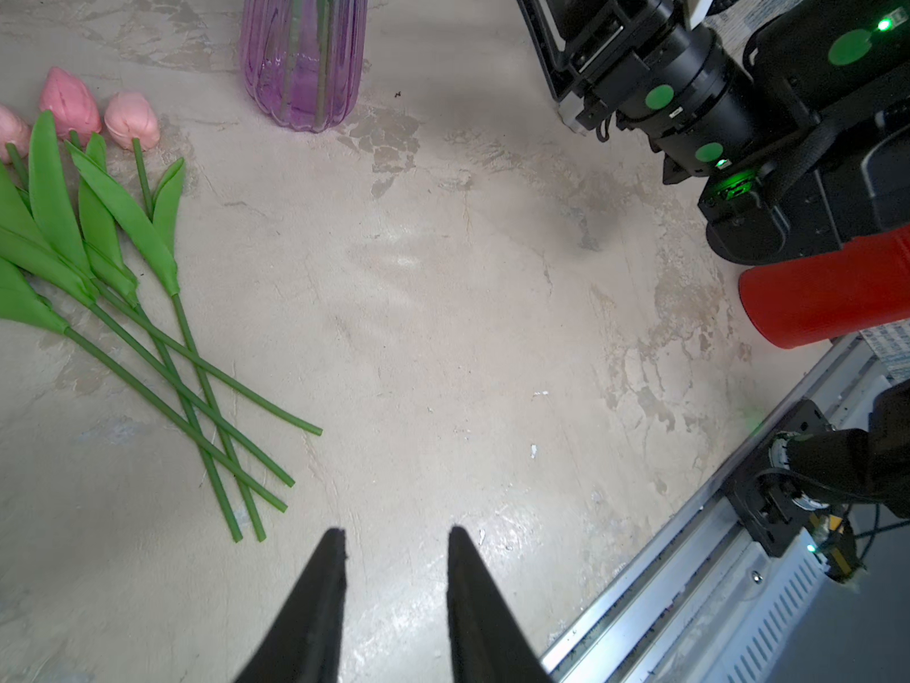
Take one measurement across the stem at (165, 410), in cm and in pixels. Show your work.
Actual size: about 17.5 cm
Opposite edges: (68, 329), (285, 510)
Size in the image = sqrt((285 - 68)^2 + (510 - 329)^2) = 283 px
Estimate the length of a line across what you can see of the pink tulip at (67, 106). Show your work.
Actual size: about 2.9 cm
Opposite edges: (53, 116), (89, 91)
Size in the image = sqrt((89 - 53)^2 + (116 - 91)^2) = 44 px
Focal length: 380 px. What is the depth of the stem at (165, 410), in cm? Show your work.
Depth = focal length * actual size / size in the image = 380 * 17.5 / 283 = 23.5 cm
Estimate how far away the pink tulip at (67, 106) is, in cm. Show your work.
Depth = focal length * actual size / size in the image = 380 * 2.9 / 44 = 25.0 cm
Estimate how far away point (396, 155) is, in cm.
38.6
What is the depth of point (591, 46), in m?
0.233
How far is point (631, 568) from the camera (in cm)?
31.4
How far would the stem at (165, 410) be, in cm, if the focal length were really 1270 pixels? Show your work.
Depth = focal length * actual size / size in the image = 1270 * 17.5 / 283 = 78.5 cm
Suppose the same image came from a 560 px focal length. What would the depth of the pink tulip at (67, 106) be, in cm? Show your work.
Depth = focal length * actual size / size in the image = 560 * 2.9 / 44 = 36.9 cm
